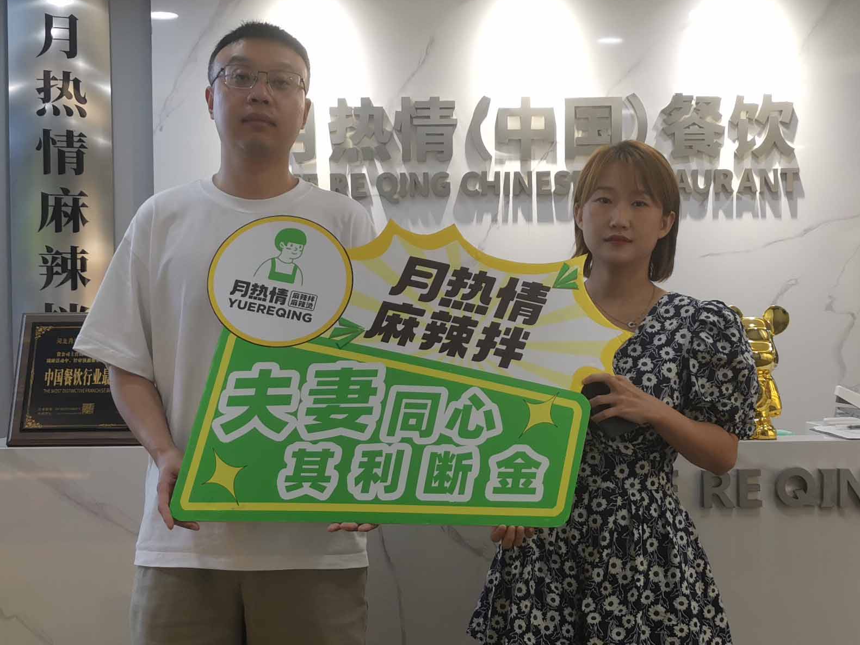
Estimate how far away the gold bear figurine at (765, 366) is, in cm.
318.0
